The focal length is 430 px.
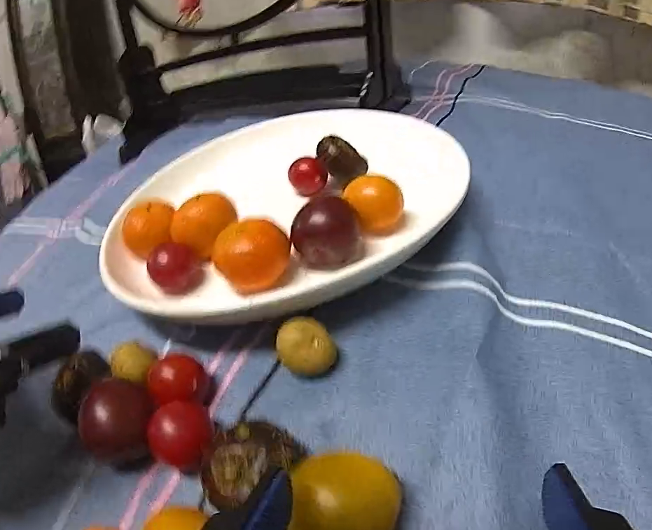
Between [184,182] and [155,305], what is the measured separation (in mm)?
186

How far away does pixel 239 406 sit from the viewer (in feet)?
0.629

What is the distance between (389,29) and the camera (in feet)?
1.320

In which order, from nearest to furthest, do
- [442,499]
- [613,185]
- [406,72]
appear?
[442,499]
[613,185]
[406,72]

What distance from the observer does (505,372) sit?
0.172 meters

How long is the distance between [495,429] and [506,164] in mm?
244

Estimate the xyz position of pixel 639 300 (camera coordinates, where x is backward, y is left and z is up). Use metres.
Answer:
(-0.188, -0.167, -0.012)

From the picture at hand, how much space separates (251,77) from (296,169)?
0.246 metres

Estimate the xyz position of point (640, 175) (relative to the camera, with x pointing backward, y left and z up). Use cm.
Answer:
(-29.1, -25.5, 9.2)

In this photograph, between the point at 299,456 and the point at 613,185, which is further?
the point at 613,185

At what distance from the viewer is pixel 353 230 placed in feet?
0.753

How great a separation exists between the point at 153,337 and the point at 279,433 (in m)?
0.125

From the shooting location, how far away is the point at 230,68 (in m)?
1.305

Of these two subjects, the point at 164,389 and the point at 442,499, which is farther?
the point at 164,389

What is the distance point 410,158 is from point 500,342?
17.7 cm

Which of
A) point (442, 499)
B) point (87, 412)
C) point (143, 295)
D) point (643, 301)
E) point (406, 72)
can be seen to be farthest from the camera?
point (406, 72)

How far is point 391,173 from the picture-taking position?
0.317 m

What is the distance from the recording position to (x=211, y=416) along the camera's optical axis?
0.190 meters

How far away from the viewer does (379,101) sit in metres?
0.414

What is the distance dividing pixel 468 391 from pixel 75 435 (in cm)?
21.0

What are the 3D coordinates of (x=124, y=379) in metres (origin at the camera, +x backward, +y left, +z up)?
(-0.183, 0.097, -0.047)

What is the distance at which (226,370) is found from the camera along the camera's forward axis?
0.211m
